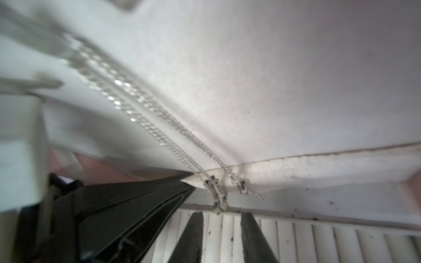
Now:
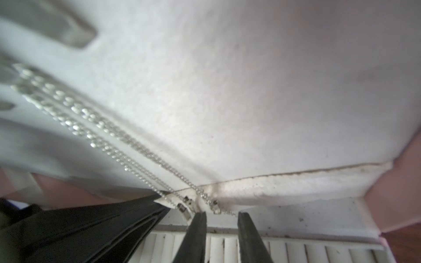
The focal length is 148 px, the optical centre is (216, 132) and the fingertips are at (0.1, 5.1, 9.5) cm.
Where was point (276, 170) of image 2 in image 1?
[310, 150]
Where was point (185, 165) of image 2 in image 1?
[214, 144]
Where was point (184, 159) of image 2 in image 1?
[214, 138]
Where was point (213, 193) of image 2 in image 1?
[239, 174]
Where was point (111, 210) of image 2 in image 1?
[144, 187]
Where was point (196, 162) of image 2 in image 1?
[226, 142]
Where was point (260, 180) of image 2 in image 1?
[291, 161]
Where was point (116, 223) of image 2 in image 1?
[150, 198]
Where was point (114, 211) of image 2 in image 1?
[147, 187]
